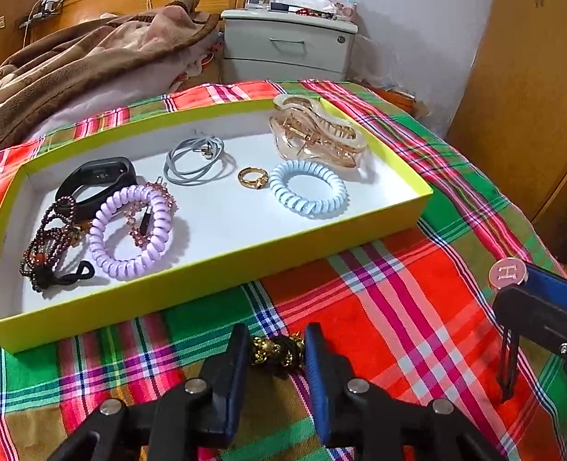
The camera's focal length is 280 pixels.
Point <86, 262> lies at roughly 121 millimeters from the camera.
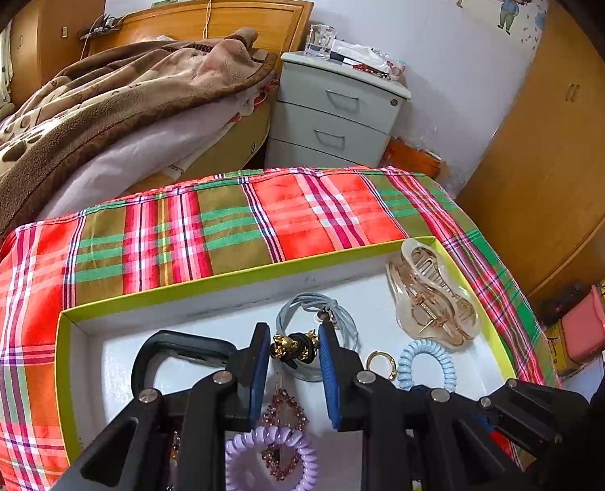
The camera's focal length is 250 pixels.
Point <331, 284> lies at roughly 172 millimeters from the camera.
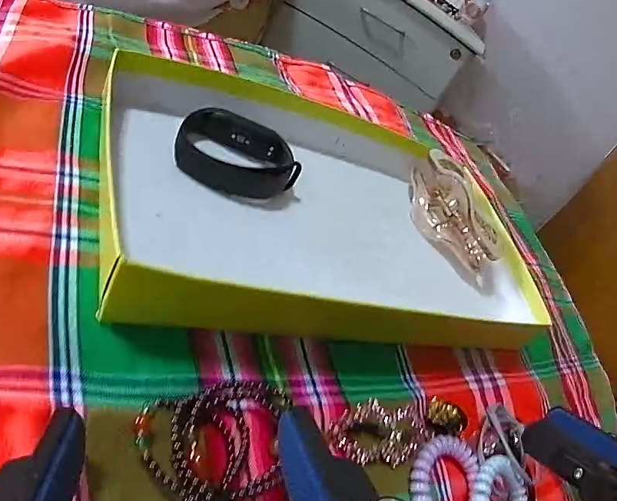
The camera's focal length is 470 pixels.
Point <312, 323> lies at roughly 191 millimeters from the camera.
